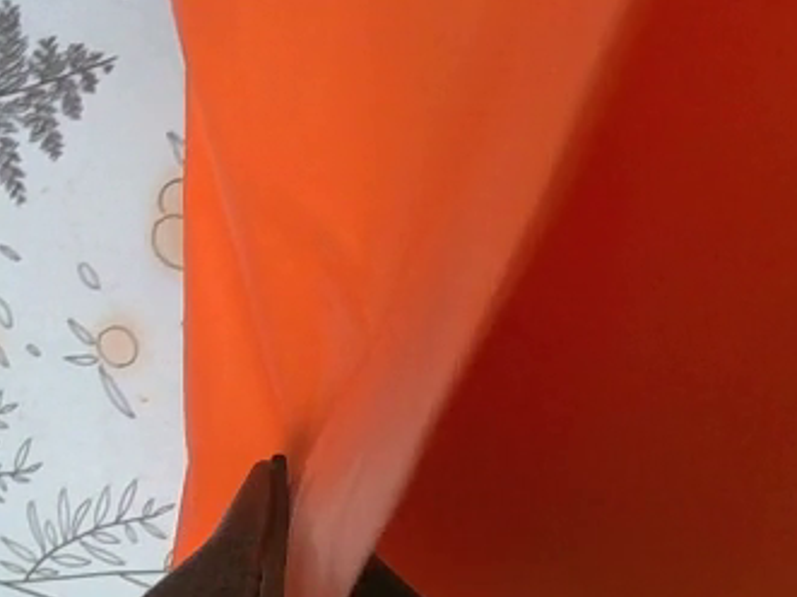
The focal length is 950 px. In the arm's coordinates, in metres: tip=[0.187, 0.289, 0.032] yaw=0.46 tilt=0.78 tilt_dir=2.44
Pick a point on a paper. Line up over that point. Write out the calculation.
Paper: pixel (685, 278)
Where the gripper would land: (344, 454)
Offset right in the image ≈ 0.054 m
Offset up in the image ≈ 0.033 m
Image right, in the arm's axes = (cos(yaw), sin(yaw)) = (cos(0.46), sin(0.46)) = (0.896, 0.444)
Image up, in the arm's axes = (-sin(yaw), cos(yaw)) = (-0.444, 0.896)
Move = offset right * image right + offset up * image up = 0.054 * (0.896, 0.444) + 0.033 * (-0.444, 0.896) = (0.034, 0.054) m
Target = tip + move = (0.187, 0.289) + (0.034, 0.054) = (0.221, 0.343) m
Distance to move = sqrt(0.034^2 + 0.054^2) = 0.064 m
Already lined up (within 0.02 m)? 0.064 >= 0.02, so no
